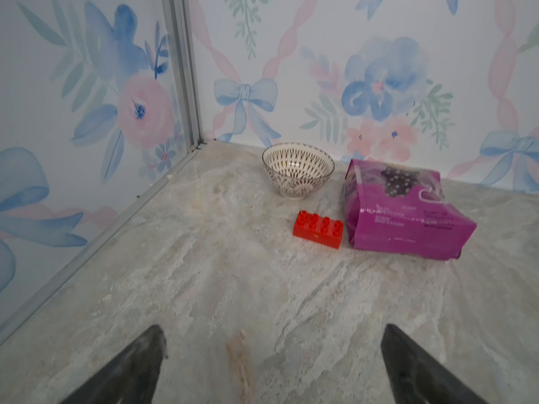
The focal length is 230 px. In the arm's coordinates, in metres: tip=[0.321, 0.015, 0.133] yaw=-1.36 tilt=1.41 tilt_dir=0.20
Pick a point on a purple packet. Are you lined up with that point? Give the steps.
Purple packet: at (406, 212)
Where the gripper would land if it went straight down: below the picture
Gap right in the picture ≈ 0.160 m
Gap up in the picture ≈ 0.162 m
Picture right, in the arm's axes = (cos(yaw), sin(yaw)) = (cos(-1.36), sin(-1.36)) = (0.209, -0.978)
Picture up, in the arm's axes = (-sin(yaw), cos(yaw)) = (0.978, 0.209)
Move = gap right * picture right + gap up * picture up = 0.160 * (0.209, -0.978) + 0.162 * (0.978, 0.209) = (0.192, -0.123) m
Goal = tip + move = (0.321, 0.015) + (0.192, -0.123) = (0.513, -0.108) m
Length of the move = sqrt(0.192^2 + (-0.123)^2) = 0.228 m
Lined up (within 0.02 m)? 0.228 >= 0.02, so no
